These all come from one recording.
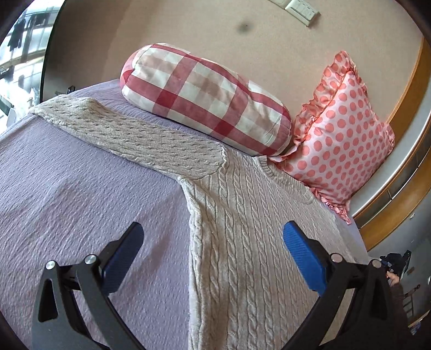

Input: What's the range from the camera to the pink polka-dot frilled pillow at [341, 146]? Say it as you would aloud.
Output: three hundred ninety millimetres
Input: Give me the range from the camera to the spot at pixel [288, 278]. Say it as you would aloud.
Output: one hundred ninety-four millimetres
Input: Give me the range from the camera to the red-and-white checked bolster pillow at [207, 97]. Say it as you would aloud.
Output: three hundred two millimetres
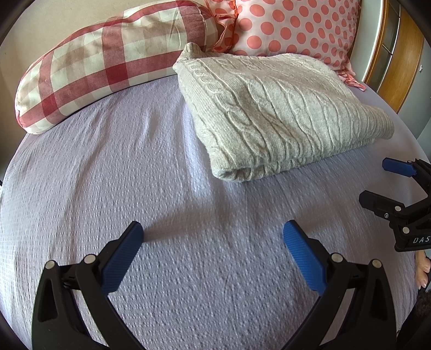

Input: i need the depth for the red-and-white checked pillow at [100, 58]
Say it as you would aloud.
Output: one hundred fifty-nine millimetres
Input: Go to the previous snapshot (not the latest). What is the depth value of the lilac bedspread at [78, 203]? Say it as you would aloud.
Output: one hundred twenty-nine millimetres
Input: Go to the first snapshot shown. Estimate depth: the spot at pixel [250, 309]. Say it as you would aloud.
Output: one hundred thirty-eight millimetres
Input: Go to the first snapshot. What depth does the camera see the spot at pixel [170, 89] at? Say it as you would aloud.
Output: two hundred eighty-two millimetres
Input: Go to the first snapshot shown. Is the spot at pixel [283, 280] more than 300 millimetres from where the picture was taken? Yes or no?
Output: no
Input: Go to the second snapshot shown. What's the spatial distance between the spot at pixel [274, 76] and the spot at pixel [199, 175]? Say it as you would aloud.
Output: one hundred eleven millimetres
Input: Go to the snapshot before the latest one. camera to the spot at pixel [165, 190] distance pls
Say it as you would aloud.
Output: two hundred seven millimetres
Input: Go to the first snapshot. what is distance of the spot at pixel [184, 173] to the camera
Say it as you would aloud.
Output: two hundred forty millimetres
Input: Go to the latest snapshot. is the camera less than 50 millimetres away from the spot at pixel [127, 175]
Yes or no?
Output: no
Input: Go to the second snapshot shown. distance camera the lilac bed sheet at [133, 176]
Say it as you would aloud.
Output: one hundred thirty-one millimetres
